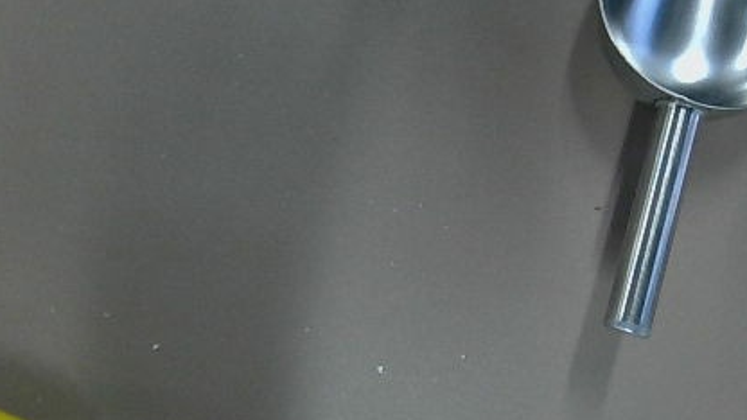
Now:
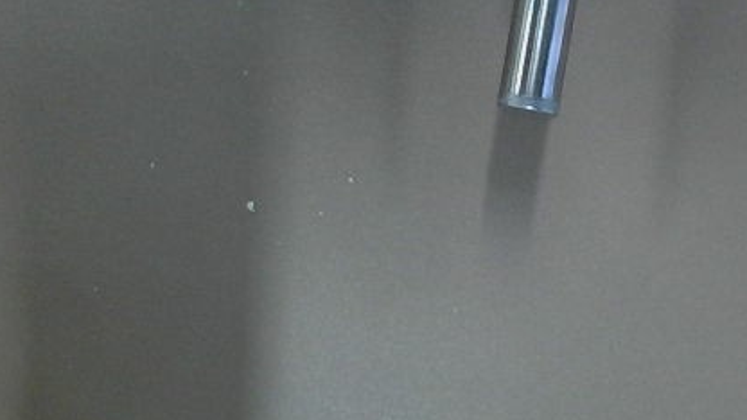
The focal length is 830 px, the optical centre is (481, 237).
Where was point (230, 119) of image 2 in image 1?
[375, 296]
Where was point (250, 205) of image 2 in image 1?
[380, 366]
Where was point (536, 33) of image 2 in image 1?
[637, 276]
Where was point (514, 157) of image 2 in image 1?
[594, 350]
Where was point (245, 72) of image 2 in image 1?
[392, 262]
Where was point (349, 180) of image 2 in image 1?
[461, 354]
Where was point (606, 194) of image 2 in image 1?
[662, 388]
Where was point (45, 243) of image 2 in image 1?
[211, 379]
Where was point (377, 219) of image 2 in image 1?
[480, 388]
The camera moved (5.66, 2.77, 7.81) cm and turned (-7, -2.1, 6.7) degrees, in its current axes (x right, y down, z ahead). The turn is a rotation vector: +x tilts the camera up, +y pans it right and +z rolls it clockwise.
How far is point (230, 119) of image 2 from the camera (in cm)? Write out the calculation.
Same point in image 1: (375, 296)
Lens distortion: small
With the camera's turn undone = (375, 296) rotated by (7, 2.1, -6.7) degrees = (408, 205)
Shift in x = 408 − 230 = 178 px
Pixels from centre = 408 − 481 = -73 px
Depth = (focal length × move right − pixels from centre × move ahead) / shift = (830 × 5.66 − (-73) × 7.81) / 178 = (4697.8 − (-570.13)) / 178 = 5267.93 / 178 = 29.6 cm
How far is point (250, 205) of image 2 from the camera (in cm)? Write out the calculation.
Same point in image 1: (380, 366)
Lens distortion: small
With the camera's turn undone = (380, 366) rotated by (7, 2.1, -6.7) degrees = (421, 272)
Shift in x = 421 − 250 = 171 px
Pixels from centre = 421 − 481 = -60 px
Depth = (focal length × move right − pixels from centre × move ahead) / shift = (830 × 5.66 − (-60) × 7.81) / 171 = (4697.8 − (-468.6)) / 171 = 5166.4 / 171 = 30.2 cm
